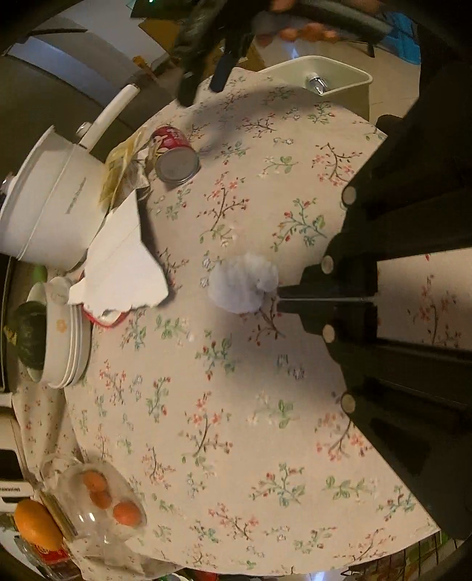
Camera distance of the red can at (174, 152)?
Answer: Approximately 0.192 meters.
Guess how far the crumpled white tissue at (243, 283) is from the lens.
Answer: Roughly 0.153 meters from the viewpoint.
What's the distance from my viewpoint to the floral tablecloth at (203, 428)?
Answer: Looks like 0.166 meters.
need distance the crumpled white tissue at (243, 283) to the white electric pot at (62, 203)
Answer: About 0.267 meters apart.
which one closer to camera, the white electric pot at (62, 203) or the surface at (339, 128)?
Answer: That would be the surface at (339, 128).
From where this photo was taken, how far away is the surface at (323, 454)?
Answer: It's roughly 0.120 meters from the lens.
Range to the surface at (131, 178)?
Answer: 0.249 meters from the camera.
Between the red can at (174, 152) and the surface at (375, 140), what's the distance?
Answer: About 0.203 meters apart.
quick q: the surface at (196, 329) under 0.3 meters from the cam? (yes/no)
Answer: Yes.
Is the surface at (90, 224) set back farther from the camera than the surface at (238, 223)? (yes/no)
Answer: Yes.
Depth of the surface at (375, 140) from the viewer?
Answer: About 0.135 meters.
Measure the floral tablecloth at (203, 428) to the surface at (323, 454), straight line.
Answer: Close to 0.099 meters.
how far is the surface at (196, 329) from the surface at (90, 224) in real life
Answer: About 0.233 meters apart.
